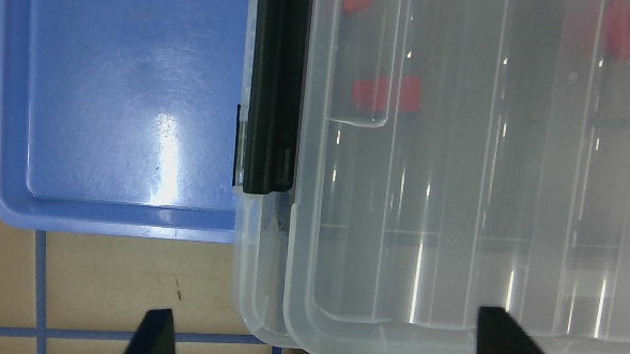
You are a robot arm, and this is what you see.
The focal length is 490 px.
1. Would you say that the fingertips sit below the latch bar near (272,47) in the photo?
yes
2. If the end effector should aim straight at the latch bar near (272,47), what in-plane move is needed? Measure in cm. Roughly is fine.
2 cm to the left and 10 cm up
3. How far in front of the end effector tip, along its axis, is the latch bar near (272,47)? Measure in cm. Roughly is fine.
15 cm
